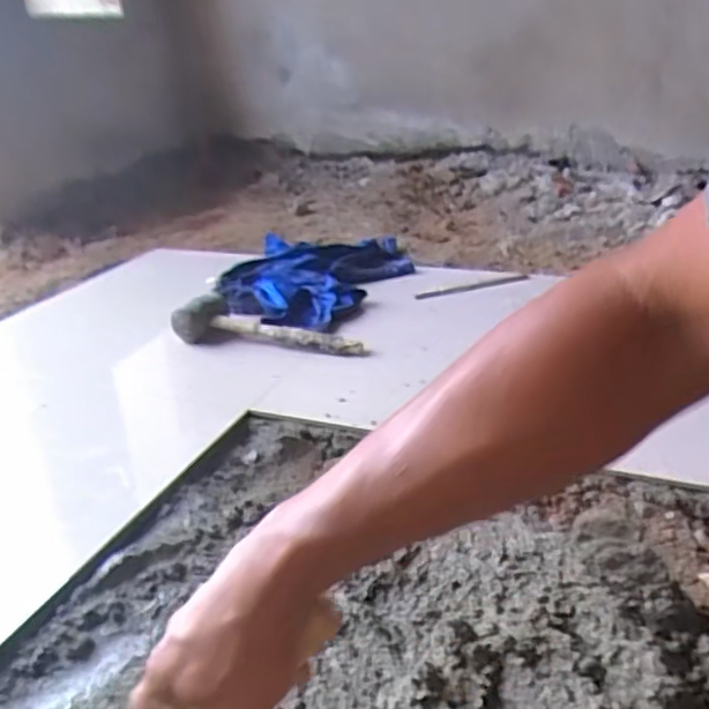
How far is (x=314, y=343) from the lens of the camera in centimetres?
101.5

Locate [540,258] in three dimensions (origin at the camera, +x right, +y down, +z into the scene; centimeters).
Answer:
(39.6, -20.5, 144.1)

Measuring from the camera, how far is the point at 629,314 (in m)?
0.27

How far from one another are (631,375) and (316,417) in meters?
0.59

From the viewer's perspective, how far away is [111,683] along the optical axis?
0.52 metres

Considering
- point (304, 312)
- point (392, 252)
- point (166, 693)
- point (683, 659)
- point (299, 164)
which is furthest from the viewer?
point (299, 164)

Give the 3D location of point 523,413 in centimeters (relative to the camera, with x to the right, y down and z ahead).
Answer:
(7.0, 2.5, 28.1)

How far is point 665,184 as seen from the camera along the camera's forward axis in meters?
1.90

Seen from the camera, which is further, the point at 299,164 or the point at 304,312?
the point at 299,164

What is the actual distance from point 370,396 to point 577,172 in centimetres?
134.2

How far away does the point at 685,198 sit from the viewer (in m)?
1.67

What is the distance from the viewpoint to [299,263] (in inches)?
49.36

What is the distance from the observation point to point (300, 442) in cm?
82.4

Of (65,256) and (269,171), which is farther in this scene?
(269,171)

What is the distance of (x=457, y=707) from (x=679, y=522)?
32.7 centimetres

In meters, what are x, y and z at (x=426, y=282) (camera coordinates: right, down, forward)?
(0.133, -0.133, 1.252)

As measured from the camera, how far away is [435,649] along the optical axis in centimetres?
52.6

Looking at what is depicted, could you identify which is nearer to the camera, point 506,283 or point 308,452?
point 308,452

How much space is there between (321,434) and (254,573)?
1.704ft

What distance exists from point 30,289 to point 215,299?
590mm

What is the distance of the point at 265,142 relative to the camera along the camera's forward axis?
242.6 centimetres

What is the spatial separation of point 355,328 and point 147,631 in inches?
23.21

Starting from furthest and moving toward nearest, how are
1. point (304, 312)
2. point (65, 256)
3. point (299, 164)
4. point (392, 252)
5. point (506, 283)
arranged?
point (299, 164)
point (65, 256)
point (392, 252)
point (506, 283)
point (304, 312)
